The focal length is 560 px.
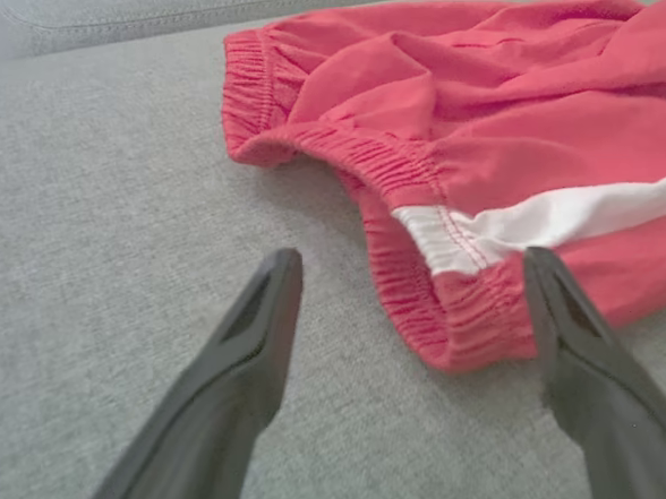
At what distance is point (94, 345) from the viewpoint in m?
0.157

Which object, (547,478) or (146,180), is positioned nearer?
(547,478)

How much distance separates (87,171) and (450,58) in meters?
0.146

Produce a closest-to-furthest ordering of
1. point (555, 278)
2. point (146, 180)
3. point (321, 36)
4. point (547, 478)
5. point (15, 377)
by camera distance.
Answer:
point (555, 278) < point (547, 478) < point (15, 377) < point (146, 180) < point (321, 36)

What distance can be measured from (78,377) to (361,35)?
17.7 centimetres

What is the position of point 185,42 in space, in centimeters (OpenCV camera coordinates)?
(-8.5, -12.1, 33.0)

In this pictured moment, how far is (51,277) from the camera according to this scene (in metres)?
0.175

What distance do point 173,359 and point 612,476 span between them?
11.4cm

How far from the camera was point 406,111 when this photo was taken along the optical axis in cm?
18.4

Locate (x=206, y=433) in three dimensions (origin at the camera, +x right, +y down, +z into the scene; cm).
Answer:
(-1.5, 2.2, 7.1)

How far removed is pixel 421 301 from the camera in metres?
0.148

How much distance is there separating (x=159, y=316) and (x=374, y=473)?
7.4 centimetres

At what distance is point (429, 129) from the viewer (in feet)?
0.598

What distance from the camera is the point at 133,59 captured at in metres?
0.310

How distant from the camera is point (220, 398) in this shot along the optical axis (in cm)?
7.5

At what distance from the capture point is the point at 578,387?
77 millimetres

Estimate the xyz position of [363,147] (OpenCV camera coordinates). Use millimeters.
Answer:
(9, -30, 163)

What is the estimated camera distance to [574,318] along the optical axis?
0.086 metres

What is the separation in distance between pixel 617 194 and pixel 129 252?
15.1 centimetres

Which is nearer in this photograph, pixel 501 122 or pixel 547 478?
pixel 547 478

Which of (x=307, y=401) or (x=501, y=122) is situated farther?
(x=501, y=122)

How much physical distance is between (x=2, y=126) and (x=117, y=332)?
141 mm

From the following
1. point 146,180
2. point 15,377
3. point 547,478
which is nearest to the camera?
point 547,478
